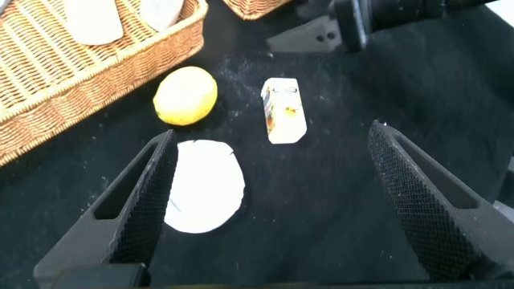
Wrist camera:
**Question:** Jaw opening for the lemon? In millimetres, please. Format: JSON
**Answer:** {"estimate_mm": 79}

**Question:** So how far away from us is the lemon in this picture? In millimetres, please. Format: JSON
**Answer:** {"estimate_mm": 300}

